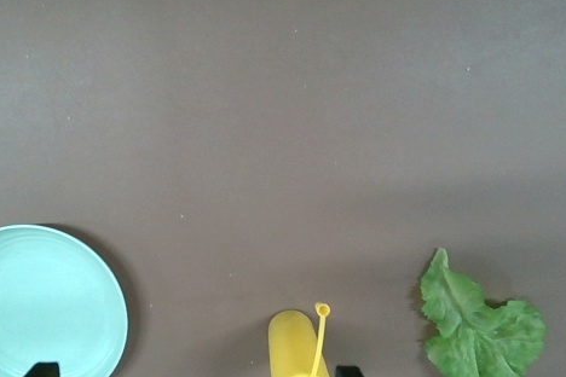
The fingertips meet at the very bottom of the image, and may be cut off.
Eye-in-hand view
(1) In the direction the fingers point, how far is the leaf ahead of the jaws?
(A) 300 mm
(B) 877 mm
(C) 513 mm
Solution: (A) 300 mm
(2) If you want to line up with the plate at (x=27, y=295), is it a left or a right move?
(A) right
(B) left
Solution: (B) left
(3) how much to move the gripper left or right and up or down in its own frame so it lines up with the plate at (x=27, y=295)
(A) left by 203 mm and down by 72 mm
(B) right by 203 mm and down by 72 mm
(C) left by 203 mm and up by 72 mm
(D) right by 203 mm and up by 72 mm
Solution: (A) left by 203 mm and down by 72 mm
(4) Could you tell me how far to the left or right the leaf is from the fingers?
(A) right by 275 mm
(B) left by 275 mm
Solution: (A) right by 275 mm
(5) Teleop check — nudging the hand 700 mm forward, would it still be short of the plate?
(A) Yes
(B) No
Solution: (B) No
